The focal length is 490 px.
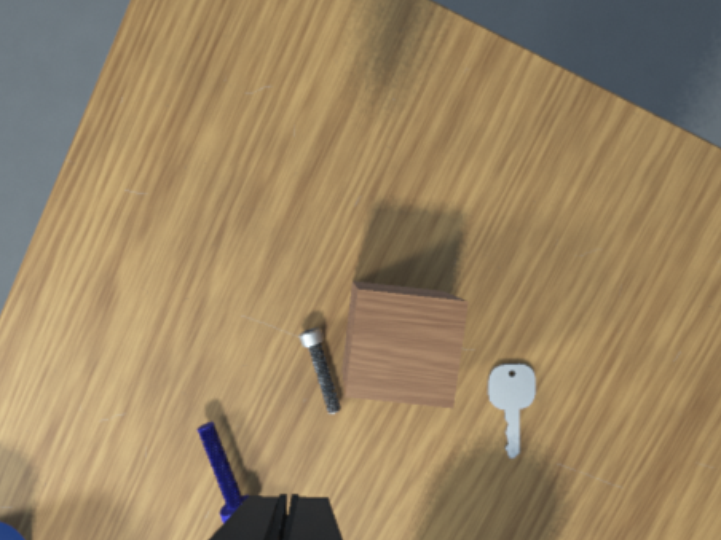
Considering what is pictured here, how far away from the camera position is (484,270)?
272 millimetres

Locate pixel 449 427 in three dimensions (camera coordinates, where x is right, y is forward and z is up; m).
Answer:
(0.049, 0.275, -0.089)

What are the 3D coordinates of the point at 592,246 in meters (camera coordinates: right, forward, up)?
(0.123, 0.276, 0.012)

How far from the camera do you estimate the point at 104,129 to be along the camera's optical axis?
10.01 inches

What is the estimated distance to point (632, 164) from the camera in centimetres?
27.5

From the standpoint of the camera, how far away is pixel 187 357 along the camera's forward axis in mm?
263

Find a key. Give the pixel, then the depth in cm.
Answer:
(511, 397), 27.4 cm

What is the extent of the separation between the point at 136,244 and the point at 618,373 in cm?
27.2

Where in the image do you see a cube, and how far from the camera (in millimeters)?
[402,344], 221 millimeters

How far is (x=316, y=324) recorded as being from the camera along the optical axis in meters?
0.267

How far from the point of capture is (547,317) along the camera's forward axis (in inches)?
10.87

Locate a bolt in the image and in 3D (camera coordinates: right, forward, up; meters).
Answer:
(321,367), at (-0.021, 0.260, -0.052)

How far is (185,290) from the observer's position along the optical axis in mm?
261

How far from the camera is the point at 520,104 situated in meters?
0.269

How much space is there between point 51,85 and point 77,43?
0.309ft
